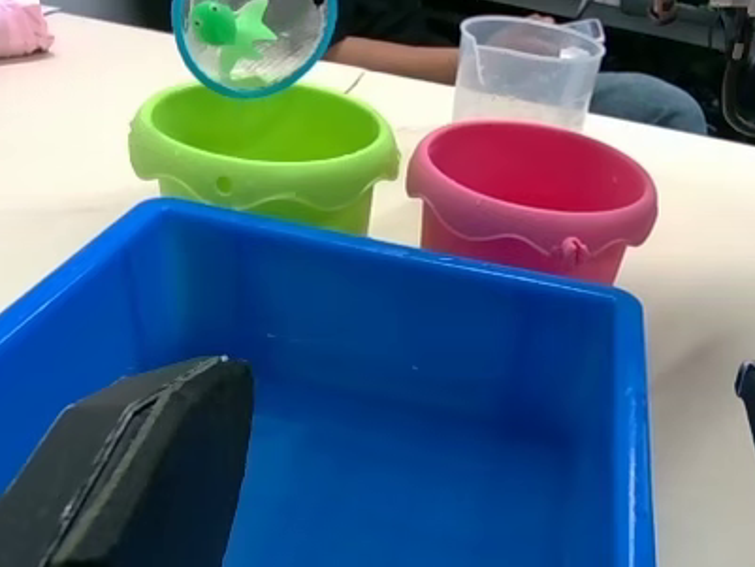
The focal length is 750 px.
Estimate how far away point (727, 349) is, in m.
0.43
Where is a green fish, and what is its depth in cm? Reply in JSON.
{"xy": [224, 31], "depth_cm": 34.8}
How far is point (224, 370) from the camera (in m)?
0.09
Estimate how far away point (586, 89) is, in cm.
53.3
